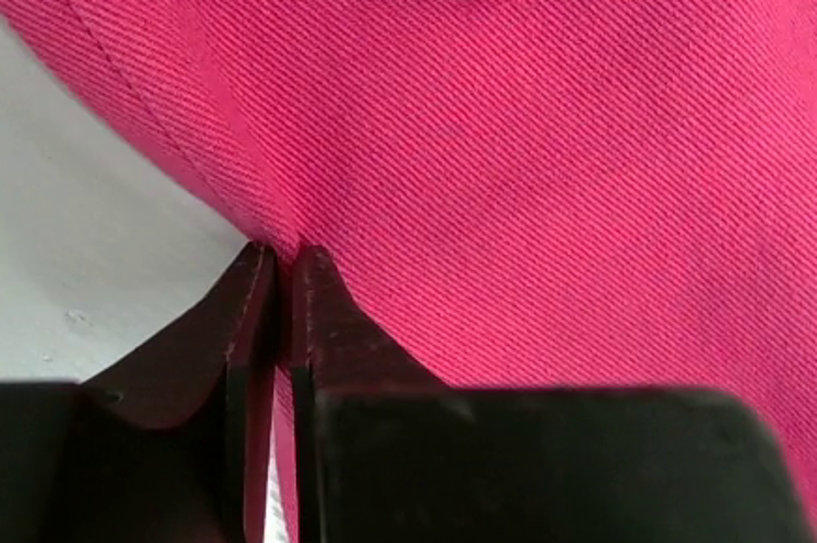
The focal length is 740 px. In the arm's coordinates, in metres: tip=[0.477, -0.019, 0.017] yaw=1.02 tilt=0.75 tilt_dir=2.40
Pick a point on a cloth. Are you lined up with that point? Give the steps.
Cloth: at (514, 12)
Spot straight below the gripper: (283, 256)
Offset right in the picture ≈ 0.050 m
Offset up in the picture ≈ 0.050 m
Picture right, in the arm's axes = (cos(yaw), sin(yaw)) = (cos(1.02), sin(1.02)) = (0.523, 0.852)
Picture up, in the arm's axes = (-sin(yaw), cos(yaw)) = (-0.852, 0.523)
Move = offset right · picture right + offset up · picture up = 0.050 · (0.523, 0.852) + 0.050 · (-0.852, 0.523) = (-0.016, 0.069) m
Goal = tip + move = (0.477, -0.019) + (-0.016, 0.069) = (0.461, 0.050) m
Distance to move = √((-0.016)² + 0.069²) = 0.071 m
Lined up (within 0.02 m)? 0.071 ≥ 0.02, so no
